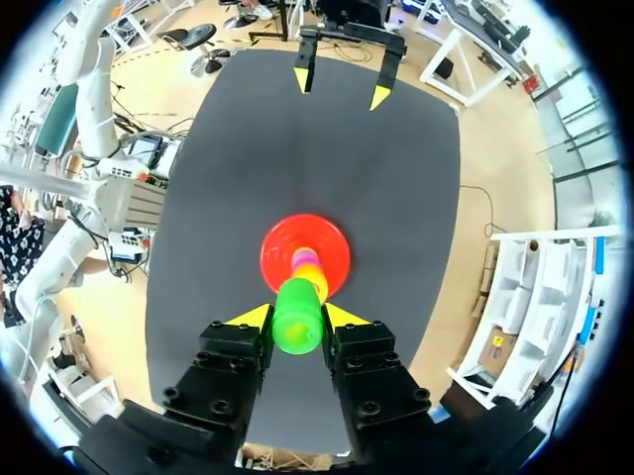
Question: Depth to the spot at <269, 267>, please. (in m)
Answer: 0.383 metres

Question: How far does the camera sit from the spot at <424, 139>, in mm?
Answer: 413 millimetres

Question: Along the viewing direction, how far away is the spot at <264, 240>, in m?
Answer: 0.407 metres

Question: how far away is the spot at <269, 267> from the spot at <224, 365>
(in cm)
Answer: 32.1 centimetres

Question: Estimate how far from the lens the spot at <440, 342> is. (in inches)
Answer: 42.0 inches

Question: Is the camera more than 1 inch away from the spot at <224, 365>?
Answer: Yes

